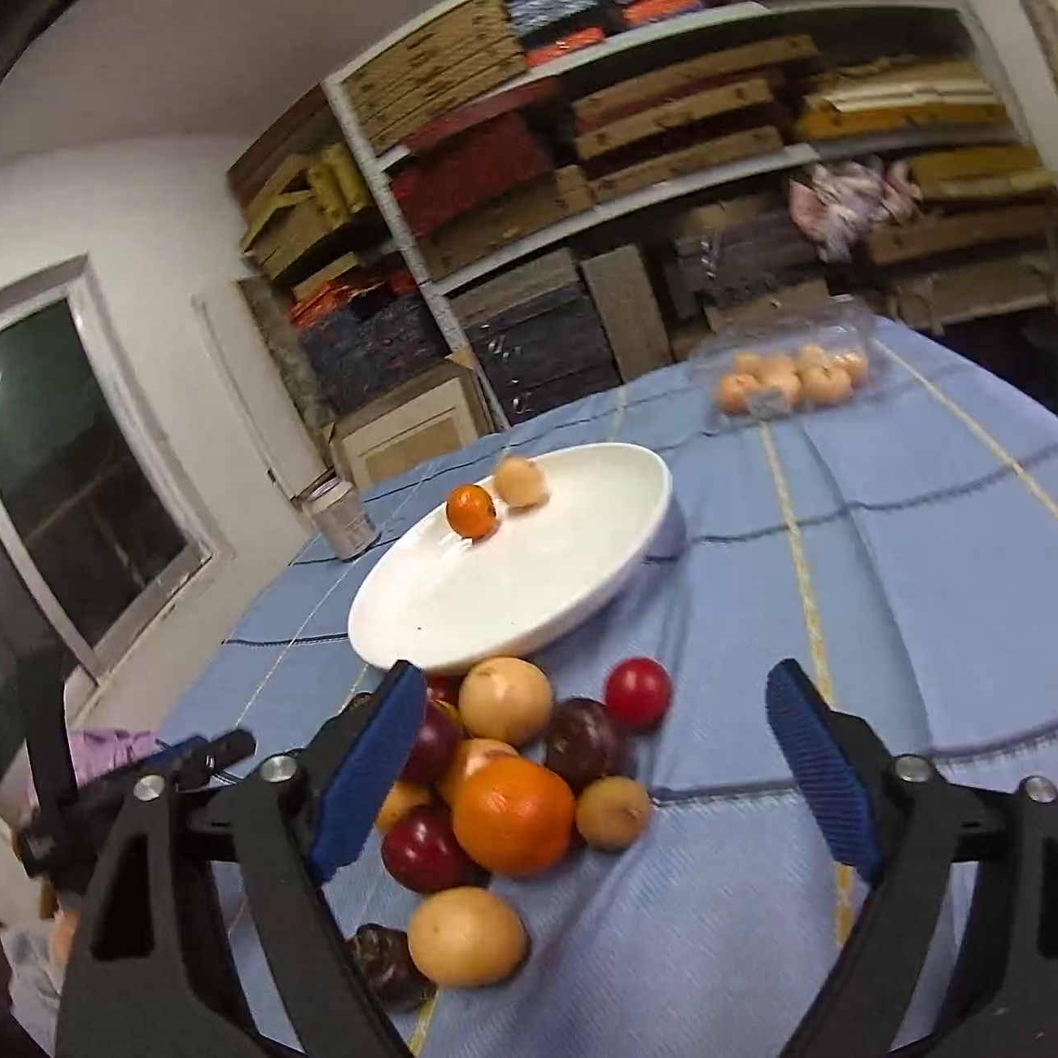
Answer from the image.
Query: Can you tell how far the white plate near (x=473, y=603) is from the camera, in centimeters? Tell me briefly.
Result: The depth of the white plate near (x=473, y=603) is 35.0cm.
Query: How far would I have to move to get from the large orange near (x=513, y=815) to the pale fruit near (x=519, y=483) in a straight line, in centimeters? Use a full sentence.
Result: Measured in 3D, the distance from the large orange near (x=513, y=815) to the pale fruit near (x=519, y=483) is 30.8cm.
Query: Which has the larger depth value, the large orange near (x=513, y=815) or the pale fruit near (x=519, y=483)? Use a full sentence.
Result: Between the pale fruit near (x=519, y=483) and the large orange near (x=513, y=815), the one that lies farther from the camera is the pale fruit.
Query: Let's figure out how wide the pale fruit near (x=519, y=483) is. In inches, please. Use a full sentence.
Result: A grasp on the pale fruit near (x=519, y=483) requires a jaw opening of about 1.7in.
